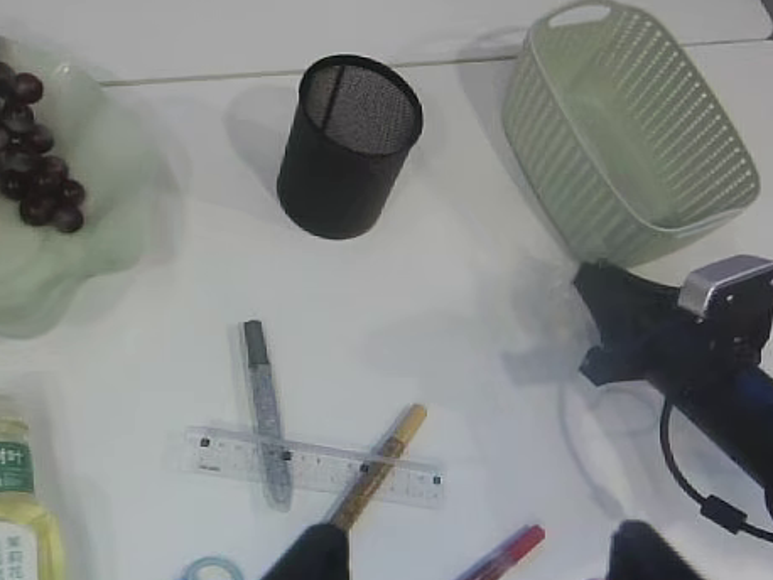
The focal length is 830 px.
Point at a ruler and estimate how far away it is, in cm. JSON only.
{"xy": [218, 452], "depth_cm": 51.5}
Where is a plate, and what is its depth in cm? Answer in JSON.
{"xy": [16, 289], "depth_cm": 51.5}
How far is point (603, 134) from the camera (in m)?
0.765
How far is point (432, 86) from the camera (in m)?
0.716
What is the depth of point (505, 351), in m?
0.631
